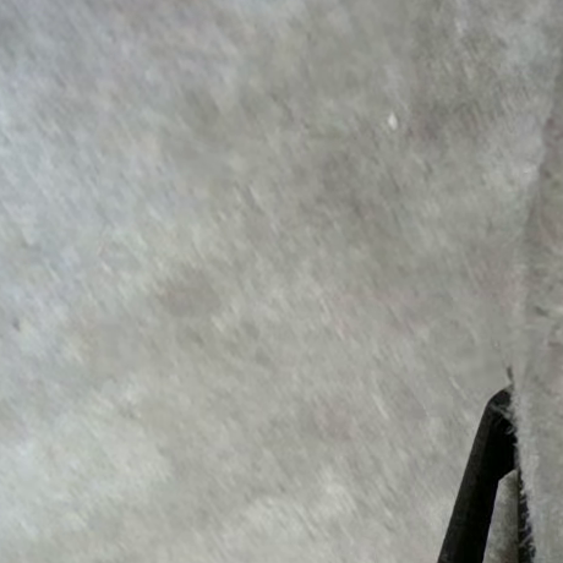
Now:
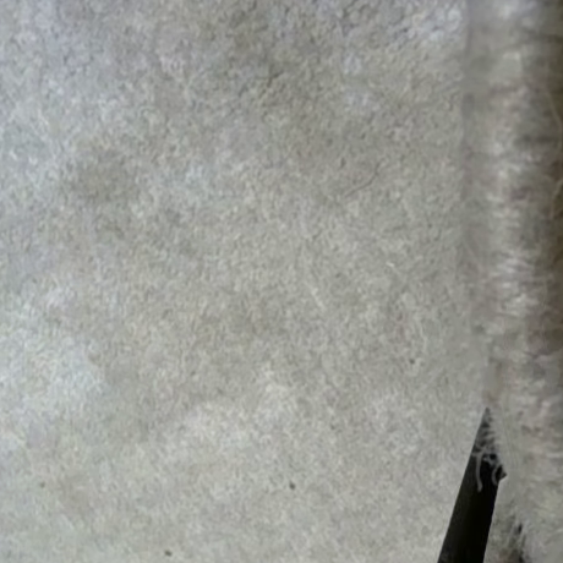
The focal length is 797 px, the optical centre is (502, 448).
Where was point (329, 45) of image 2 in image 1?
[412, 193]
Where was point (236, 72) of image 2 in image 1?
[324, 211]
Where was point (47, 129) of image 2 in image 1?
[142, 249]
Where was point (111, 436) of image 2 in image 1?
[172, 523]
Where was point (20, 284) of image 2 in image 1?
[100, 382]
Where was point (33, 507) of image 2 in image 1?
out of view
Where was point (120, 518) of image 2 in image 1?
out of view
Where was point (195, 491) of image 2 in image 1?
out of view
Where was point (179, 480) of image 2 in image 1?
out of view
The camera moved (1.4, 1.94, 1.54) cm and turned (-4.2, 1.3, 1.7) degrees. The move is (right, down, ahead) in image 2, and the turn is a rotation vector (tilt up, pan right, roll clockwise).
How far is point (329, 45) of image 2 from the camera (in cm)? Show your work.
In image 1: (412, 193)
Lens distortion: small
With the camera's turn undone = (412, 193) rotated by (4.2, -1.3, -1.7) degrees = (382, 129)
Disparity in y = 129 - 45 = 84 px
Pixels from centre = 129 - 448 = -319 px
Depth = (focal length * move down - pixels from centre * move ahead) / disparity = (797 * 1.94 - (-319) * 1.54) / 84 = (1546.18 - (-491.26)) / 84 = 2037.44 / 84 = 24.3 cm
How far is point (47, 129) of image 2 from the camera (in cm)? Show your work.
In image 1: (142, 249)
Lens distortion: too large to triangulate
Depth ≈ 27.9 cm
